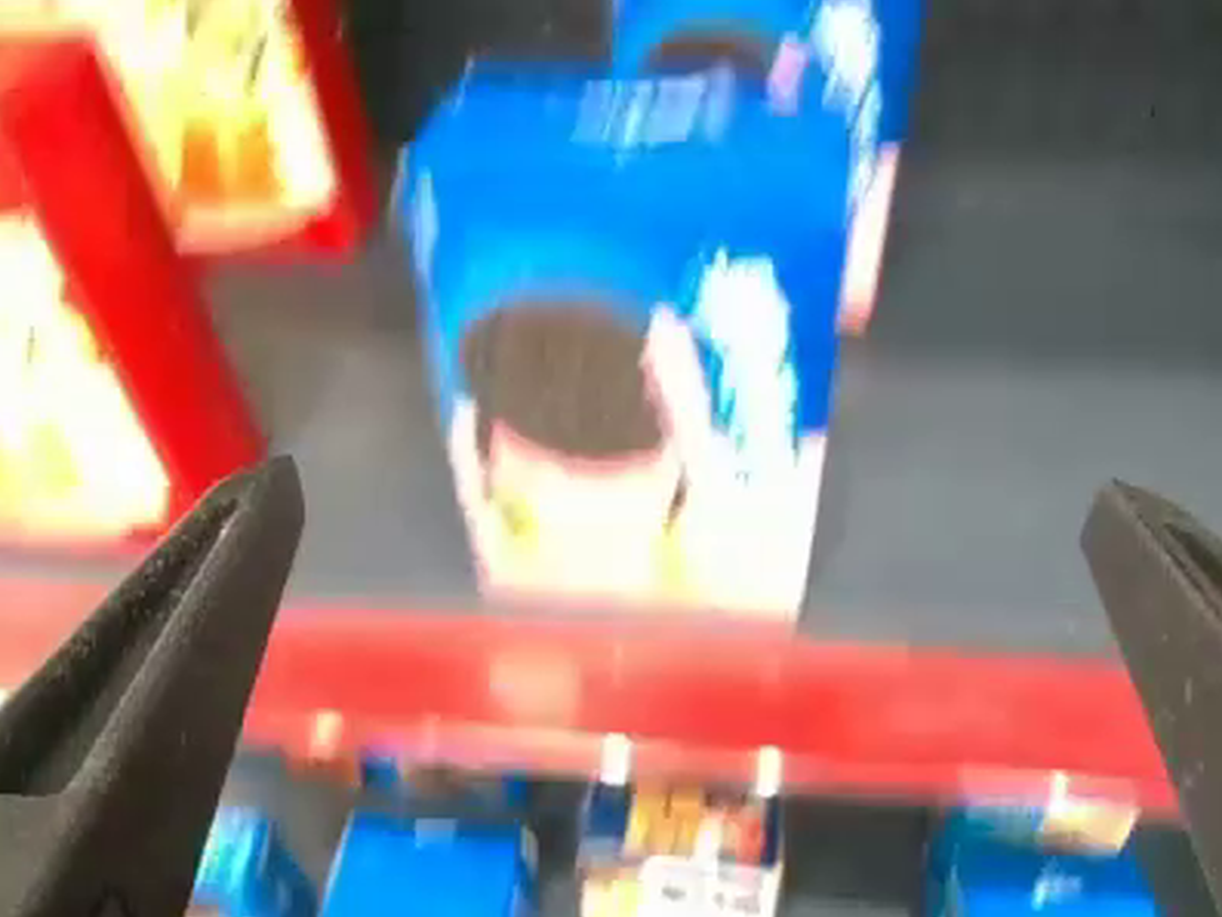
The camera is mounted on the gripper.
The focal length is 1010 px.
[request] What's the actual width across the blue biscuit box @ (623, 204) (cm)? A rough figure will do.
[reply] Close to 10cm.
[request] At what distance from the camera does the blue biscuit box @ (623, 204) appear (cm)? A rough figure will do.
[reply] Estimated at 21cm.
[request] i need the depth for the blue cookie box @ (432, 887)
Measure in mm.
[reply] The depth is 605mm.
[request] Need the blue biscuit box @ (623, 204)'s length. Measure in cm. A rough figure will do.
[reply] I'd guess 14cm.
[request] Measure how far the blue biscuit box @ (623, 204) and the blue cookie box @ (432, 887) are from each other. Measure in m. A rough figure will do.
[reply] About 0.49m apart.
